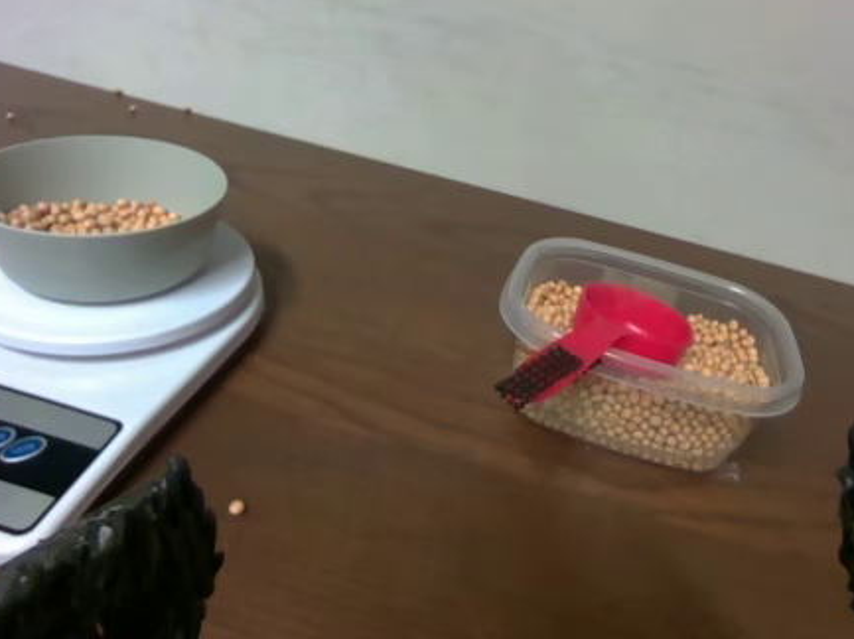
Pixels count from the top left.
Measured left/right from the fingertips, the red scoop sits 62 mm to the right.
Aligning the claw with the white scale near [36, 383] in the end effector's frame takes 212 mm to the left and 89 mm down.
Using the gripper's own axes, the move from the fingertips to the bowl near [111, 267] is 185 mm to the left, 46 mm down and 198 mm forward.
